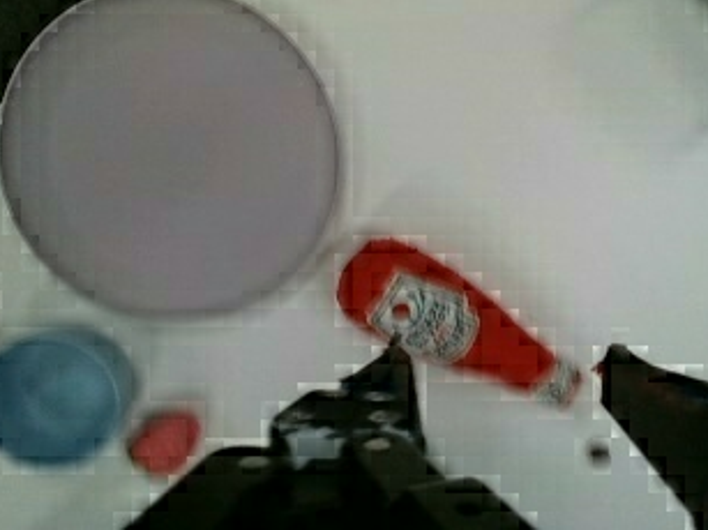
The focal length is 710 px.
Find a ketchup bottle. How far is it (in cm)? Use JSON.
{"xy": [407, 298], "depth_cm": 51.0}
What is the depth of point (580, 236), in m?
0.557
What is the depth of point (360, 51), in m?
0.560
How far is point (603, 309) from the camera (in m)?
0.555
